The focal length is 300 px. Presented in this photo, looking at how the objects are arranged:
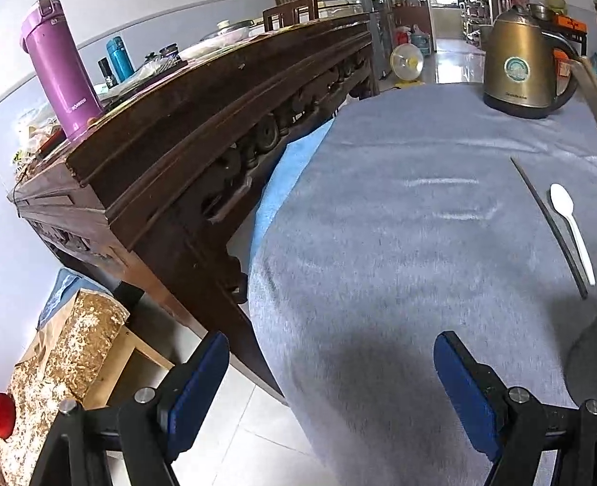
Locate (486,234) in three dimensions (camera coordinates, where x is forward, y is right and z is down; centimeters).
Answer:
(25.7, 19.0, -1.1)

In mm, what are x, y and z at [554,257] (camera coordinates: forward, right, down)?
(210, 249, 11)

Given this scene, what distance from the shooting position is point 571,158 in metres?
0.30

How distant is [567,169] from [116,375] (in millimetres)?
1120

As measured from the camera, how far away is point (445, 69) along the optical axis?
8.197 ft

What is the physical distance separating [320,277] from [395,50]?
8.331 feet

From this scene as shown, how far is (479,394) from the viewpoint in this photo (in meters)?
0.06

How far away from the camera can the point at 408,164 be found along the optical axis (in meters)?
0.37

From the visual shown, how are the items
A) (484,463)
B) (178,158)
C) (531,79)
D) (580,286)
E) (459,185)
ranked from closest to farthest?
1. (484,463)
2. (580,286)
3. (178,158)
4. (459,185)
5. (531,79)

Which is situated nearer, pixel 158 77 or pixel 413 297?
pixel 413 297

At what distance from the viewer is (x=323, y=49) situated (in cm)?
53.6

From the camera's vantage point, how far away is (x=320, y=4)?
1224 mm

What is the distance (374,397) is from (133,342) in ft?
2.63

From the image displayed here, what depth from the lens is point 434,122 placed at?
1.474ft

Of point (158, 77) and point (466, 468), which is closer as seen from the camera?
point (466, 468)

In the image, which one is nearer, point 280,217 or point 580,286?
point 580,286

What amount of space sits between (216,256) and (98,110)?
0.26m

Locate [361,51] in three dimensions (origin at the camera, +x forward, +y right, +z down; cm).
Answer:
(74.7, 17.3, -58.3)

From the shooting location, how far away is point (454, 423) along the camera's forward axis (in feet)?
0.51

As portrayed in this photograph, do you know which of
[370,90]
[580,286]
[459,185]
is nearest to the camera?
[580,286]

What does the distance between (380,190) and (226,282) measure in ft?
0.76

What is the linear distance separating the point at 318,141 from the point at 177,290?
0.33 metres

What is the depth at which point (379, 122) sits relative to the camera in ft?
1.60
